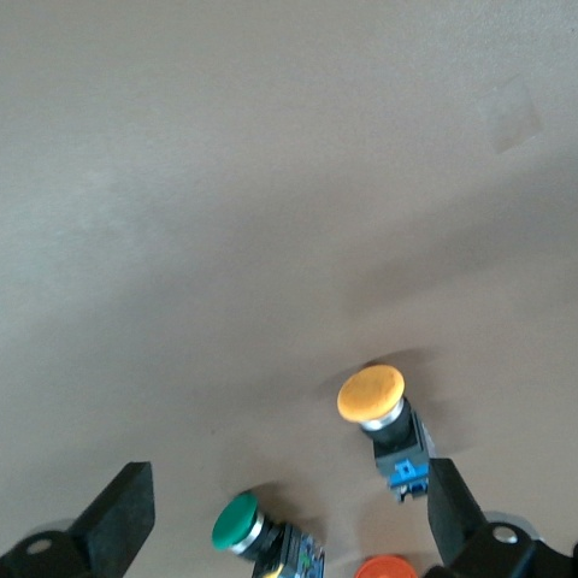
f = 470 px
### Let me know the depth of the yellow cap near x=373, y=390. Answer in millimeters.
252 mm

### Please tell me if, in the camera image, the end effector must shift up or down to be aimed at the green cap near x=235, y=523.
down

### how much further forward from the fingertips to the green cap near x=235, y=523
Answer in millimeters.
127 mm

### What two moves in the plane normal to the approach direction would put the TCP in line with the yellow cap near x=373, y=390? Answer in millimeters.
right: 38 mm, up: 3 mm

### Which way must you shift to be aligned with the green cap near x=235, y=523: left or right?
left

